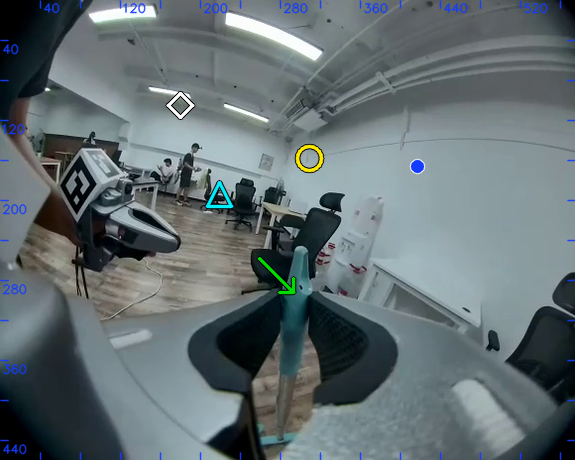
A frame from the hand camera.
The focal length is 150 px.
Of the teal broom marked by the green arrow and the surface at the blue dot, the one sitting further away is the surface at the blue dot.
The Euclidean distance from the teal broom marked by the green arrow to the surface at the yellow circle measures 388 centimeters.
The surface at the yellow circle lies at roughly 347 centimeters from the camera.
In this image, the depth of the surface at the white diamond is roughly 329 centimeters.
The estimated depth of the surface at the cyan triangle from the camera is 434 centimeters.
